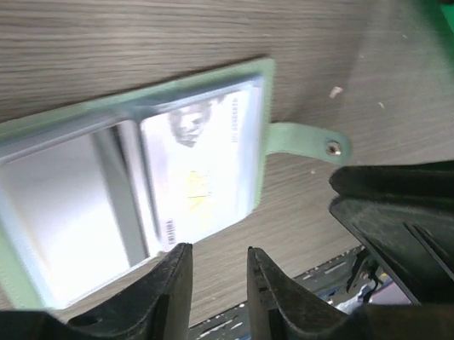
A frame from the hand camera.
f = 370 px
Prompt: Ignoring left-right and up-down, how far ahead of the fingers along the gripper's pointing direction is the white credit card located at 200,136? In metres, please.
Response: approx. 0.062 m

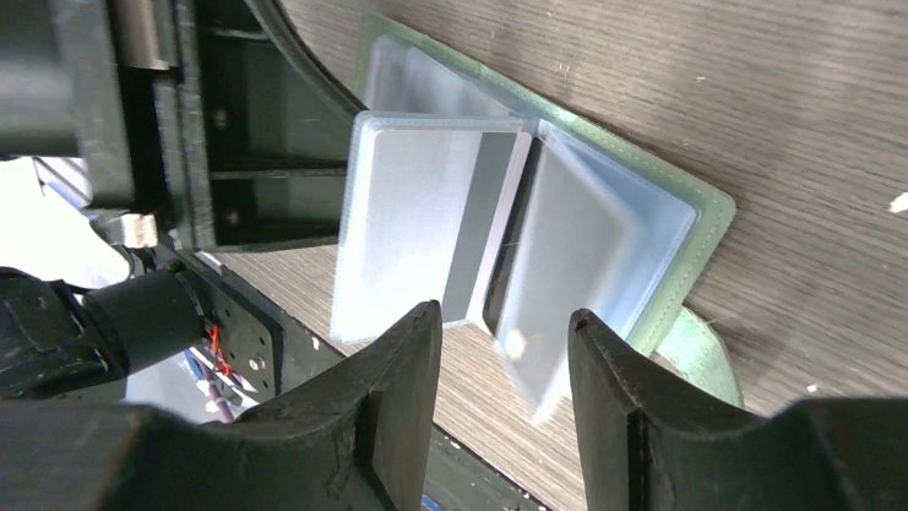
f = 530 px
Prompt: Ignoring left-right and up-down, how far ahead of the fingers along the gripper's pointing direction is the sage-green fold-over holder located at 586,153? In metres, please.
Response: approx. 0.057 m

